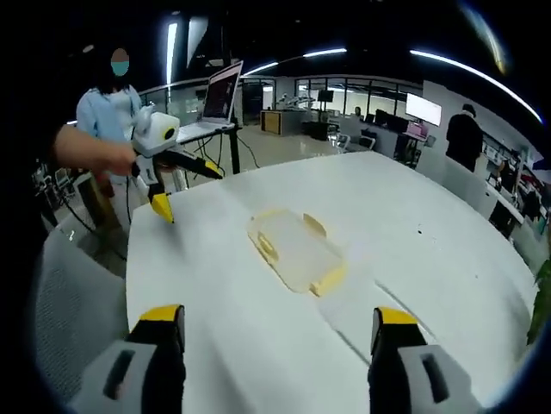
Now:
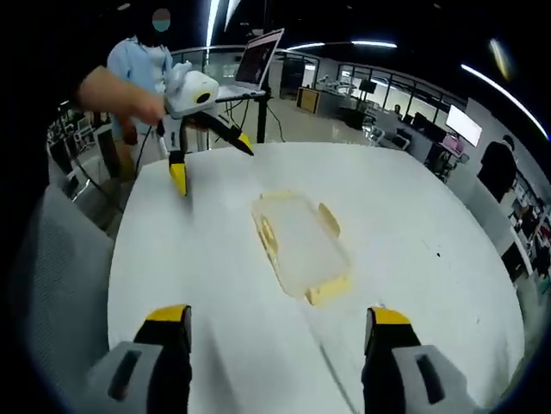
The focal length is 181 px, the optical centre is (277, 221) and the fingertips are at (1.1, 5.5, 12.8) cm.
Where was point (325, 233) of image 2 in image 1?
[313, 237]
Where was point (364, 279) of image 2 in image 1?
[359, 267]
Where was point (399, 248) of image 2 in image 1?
[383, 236]
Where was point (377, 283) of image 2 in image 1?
[371, 267]
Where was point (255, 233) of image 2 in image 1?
[254, 249]
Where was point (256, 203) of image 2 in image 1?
[249, 224]
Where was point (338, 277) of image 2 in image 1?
[334, 269]
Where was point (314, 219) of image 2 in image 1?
[302, 227]
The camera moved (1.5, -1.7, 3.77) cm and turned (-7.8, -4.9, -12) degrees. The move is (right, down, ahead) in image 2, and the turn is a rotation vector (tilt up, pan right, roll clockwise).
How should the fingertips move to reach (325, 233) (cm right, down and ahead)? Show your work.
Same point in image 1: (313, 237)
Lens distortion: too large to triangulate
Depth by eye ≈ 28.2 cm
Right of the camera ≈ 7.7 cm
Down from the camera ≈ 1.9 cm
From the fingertips = (right, down, depth) − fingertips = (7.7, 1.9, 28.2) − (1.1, 5.5, 12.8) = (6.6, -3.6, 15.4) cm
Between the fingers? no
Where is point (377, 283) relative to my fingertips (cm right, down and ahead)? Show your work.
Same point in image 1: (371, 267)
Lens distortion: noticeable, but triangulation still works here
Corrected for the turn = (371, 267) rotated by (7.8, 4.9, 12) degrees = (379, 263)
Disparity in y = 263 − 283 = -20 px
Pixels from centre = 263 − 221 = 42 px
Depth = (focal length × move down − pixels from centre × move ahead) ÷ disparity = (181 × (-1.7) − 42 × 3.77) ÷ (-20) = (-307.7 − 158.34) ÷ (-20) = -466.04 ÷ (-20) = 23.3 cm
Right of the camera ≈ 15.3 cm
Down from the camera ≈ 9.4 cm
From the fingertips = (right, down, depth) − fingertips = (15.3, 9.4, 23.3) − (1.1, 5.5, 12.8) = (14.2, 3.9, 10.5) cm
Between the fingers? no
